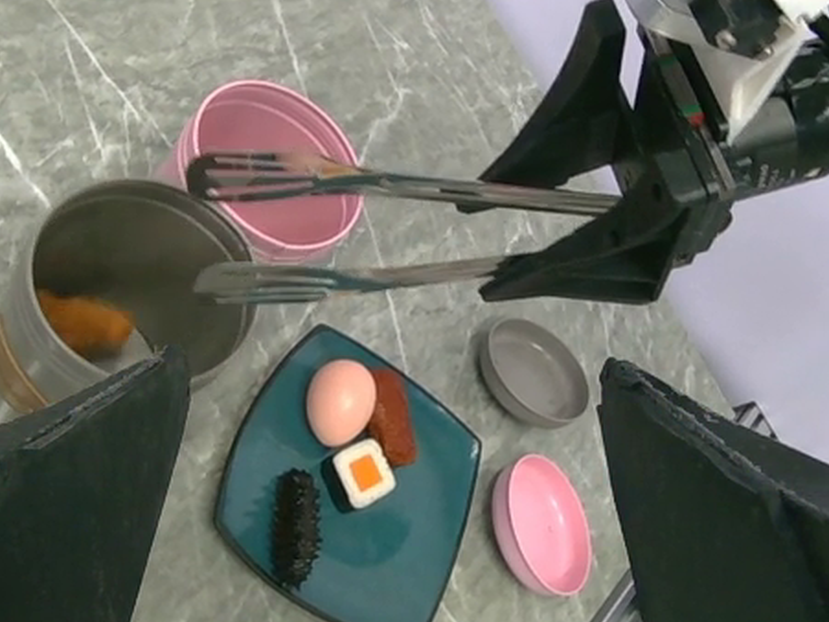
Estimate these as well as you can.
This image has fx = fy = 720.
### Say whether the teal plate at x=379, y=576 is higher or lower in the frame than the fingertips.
lower

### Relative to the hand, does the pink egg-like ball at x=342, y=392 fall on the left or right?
left

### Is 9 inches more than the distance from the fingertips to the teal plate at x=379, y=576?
no

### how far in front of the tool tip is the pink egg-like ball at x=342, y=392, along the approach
approximately 174 millimetres

